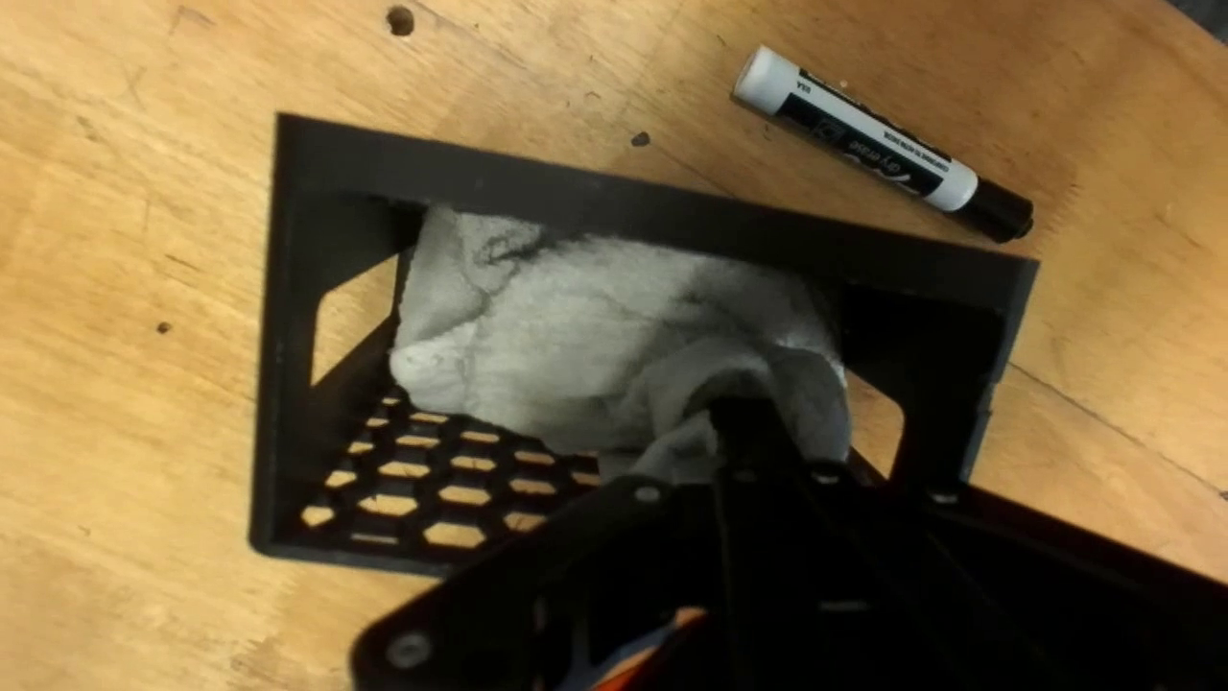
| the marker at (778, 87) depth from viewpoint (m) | 0.24 |
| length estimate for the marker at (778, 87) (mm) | 120 |
